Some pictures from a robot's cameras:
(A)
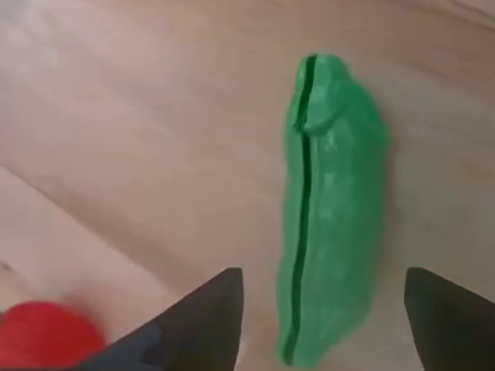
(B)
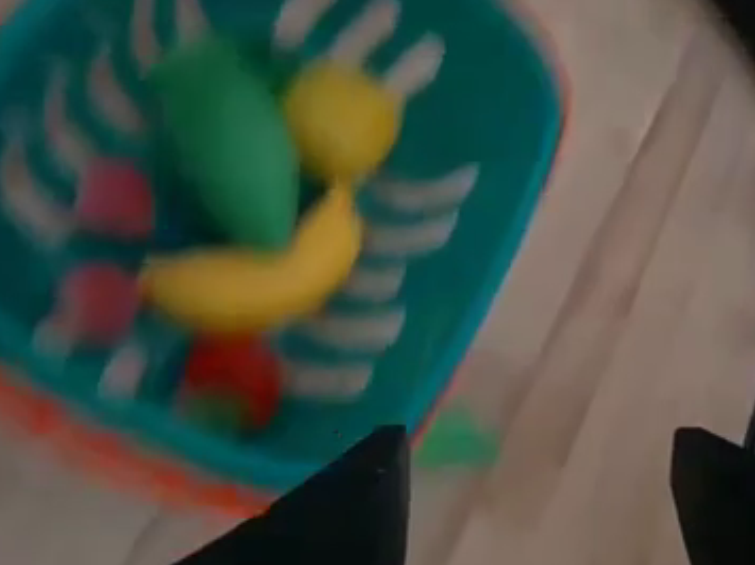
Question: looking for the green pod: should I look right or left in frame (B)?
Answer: left

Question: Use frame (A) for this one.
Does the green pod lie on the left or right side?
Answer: right

